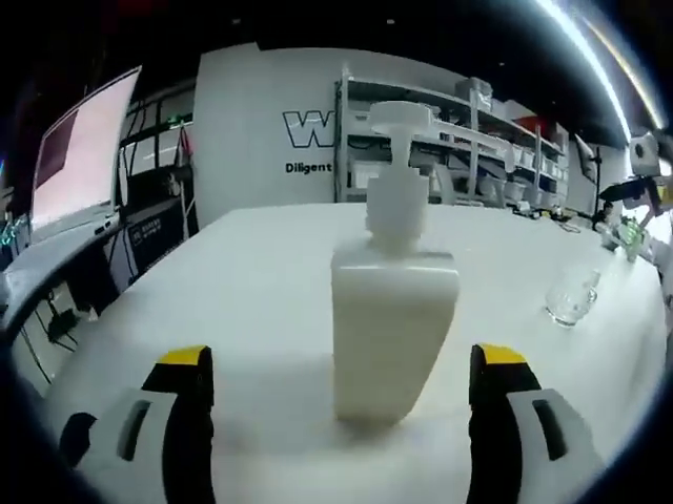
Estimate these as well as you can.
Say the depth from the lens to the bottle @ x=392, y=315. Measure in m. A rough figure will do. about 0.09 m
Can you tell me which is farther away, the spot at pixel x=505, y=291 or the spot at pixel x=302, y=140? the spot at pixel x=302, y=140
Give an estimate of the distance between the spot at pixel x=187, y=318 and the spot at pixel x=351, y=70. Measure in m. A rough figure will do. about 3.17 m
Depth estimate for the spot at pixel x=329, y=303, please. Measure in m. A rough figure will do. about 0.27 m
